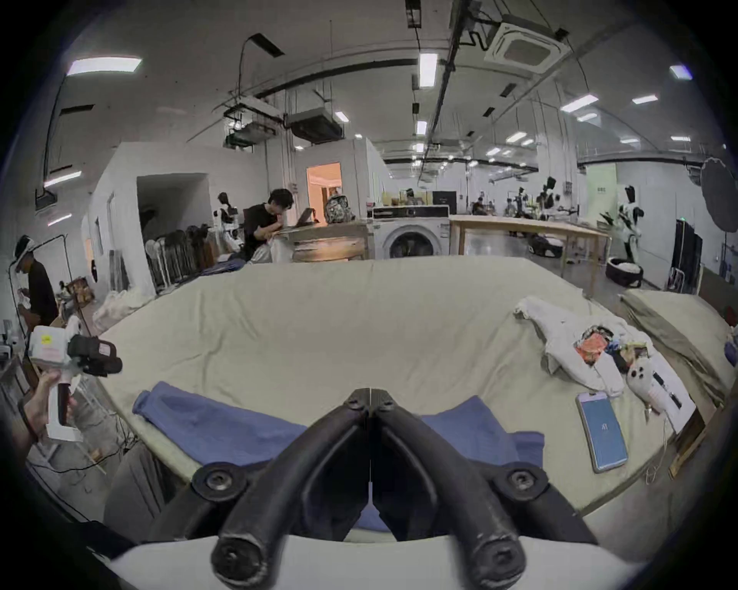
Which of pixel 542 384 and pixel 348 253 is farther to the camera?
pixel 348 253

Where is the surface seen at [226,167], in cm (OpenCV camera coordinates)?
(-369.9, -332.7, 427.2)

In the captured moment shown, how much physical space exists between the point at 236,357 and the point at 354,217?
1.729 meters

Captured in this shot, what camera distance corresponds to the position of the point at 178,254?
368.5cm

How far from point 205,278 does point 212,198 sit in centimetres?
459.4

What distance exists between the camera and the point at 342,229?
1777mm

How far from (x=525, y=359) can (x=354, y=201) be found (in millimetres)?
6625

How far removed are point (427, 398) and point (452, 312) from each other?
297 millimetres

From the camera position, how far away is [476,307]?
56.5cm

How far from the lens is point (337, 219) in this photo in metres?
1.856

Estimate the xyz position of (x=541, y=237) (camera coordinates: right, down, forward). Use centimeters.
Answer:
(327.4, -108.9, 321.8)

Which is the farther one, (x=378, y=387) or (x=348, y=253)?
(x=348, y=253)

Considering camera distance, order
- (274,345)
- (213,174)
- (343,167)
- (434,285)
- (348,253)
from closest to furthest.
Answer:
1. (274,345)
2. (434,285)
3. (348,253)
4. (213,174)
5. (343,167)

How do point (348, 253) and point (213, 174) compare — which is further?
point (213, 174)

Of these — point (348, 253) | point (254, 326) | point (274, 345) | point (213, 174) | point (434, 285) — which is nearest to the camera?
point (274, 345)

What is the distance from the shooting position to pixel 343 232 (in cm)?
179.4

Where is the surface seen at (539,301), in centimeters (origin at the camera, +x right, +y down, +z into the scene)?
(47.2, 1.7, 48.6)

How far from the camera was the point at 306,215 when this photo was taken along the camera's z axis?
2004mm

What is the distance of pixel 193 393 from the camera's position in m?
0.323

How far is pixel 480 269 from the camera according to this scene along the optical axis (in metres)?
0.879

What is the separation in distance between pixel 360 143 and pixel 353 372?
6.902m

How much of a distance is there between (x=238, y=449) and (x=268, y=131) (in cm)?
695.5

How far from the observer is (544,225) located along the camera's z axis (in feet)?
4.531
